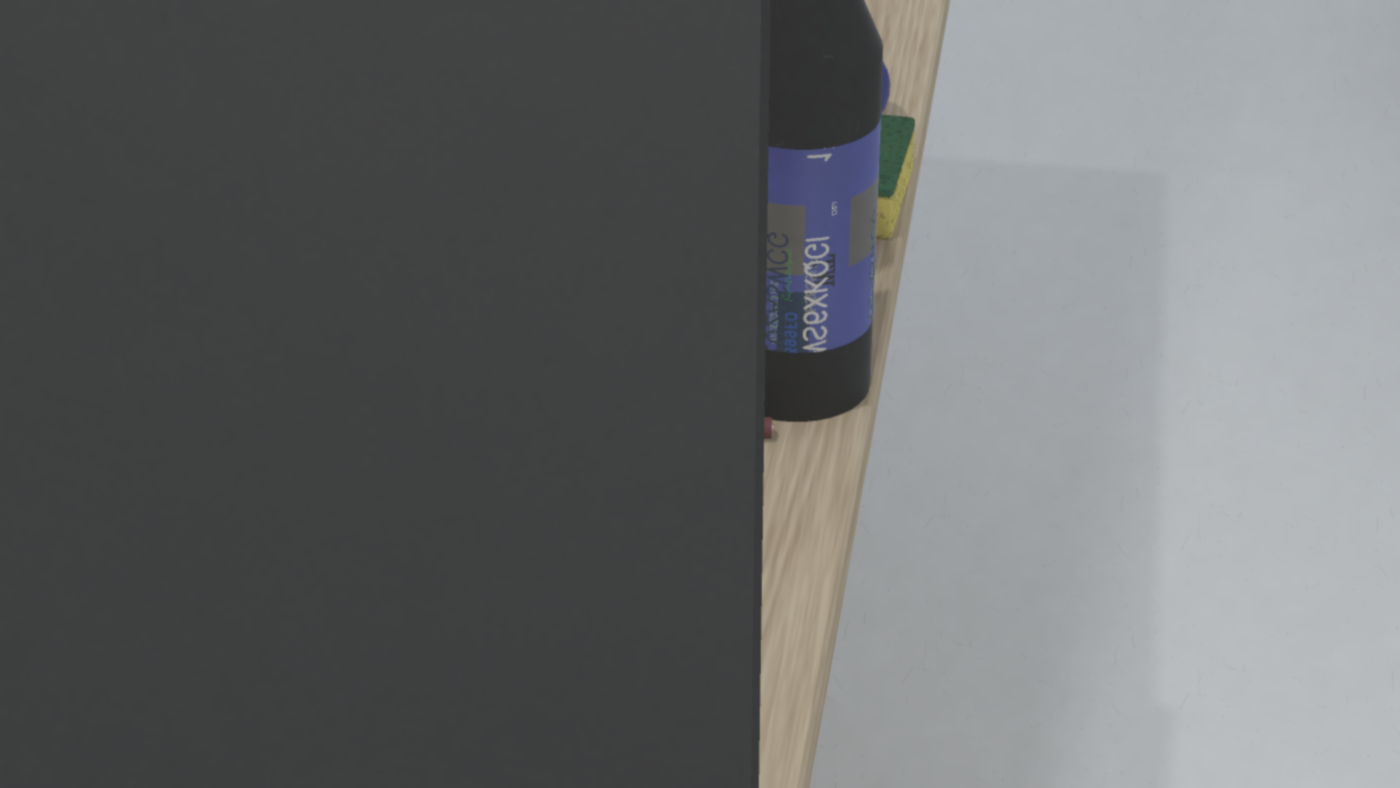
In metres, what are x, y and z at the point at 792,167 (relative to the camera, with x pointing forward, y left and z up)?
(1.306, -0.043, 0.106)

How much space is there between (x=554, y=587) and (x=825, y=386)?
23.02 inches

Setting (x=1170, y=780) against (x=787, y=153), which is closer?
(x=787, y=153)

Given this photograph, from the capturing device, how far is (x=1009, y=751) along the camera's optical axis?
2.107m

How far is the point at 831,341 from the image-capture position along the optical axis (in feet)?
4.462

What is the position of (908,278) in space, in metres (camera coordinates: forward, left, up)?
(2.716, -0.202, 0.112)

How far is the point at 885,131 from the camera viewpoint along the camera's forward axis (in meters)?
1.577

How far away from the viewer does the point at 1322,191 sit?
2.869 meters

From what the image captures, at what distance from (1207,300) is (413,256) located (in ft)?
6.602

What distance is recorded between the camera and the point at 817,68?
1282 mm

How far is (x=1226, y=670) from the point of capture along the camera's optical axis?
2191mm

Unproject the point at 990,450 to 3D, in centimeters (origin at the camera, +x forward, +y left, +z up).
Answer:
(245.8, -25.5, -5.0)

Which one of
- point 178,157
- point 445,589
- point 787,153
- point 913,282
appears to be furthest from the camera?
point 913,282

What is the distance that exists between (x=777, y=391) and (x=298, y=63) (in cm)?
67.0

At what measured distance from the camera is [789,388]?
137.0 centimetres

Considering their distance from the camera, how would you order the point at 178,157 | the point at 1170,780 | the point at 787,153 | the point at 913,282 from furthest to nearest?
the point at 913,282, the point at 1170,780, the point at 787,153, the point at 178,157

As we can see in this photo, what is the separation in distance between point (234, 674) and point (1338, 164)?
2.258 m

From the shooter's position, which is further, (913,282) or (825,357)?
(913,282)

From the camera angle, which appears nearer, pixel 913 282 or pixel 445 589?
pixel 445 589

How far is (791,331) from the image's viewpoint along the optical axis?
53.27 inches

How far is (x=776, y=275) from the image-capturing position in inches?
52.69

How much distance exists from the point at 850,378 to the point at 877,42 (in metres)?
0.174

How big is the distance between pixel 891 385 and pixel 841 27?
128.1 cm
